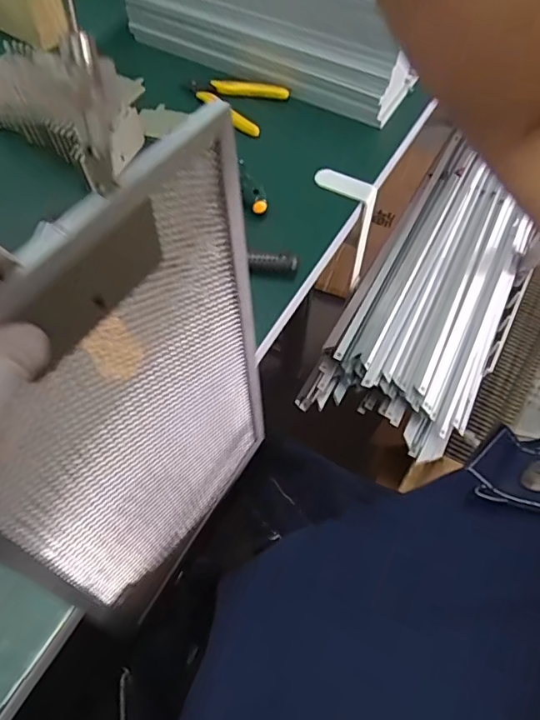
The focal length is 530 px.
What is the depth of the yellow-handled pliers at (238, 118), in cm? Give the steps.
Edges: (191, 91), (290, 91)
Physical size across the view: about 11.1 cm
Size in pixels = 290 - 191 = 99 px
Depth = focal length * physical size / size in pixels = 530 * 11.1 / 99 = 59.4 cm
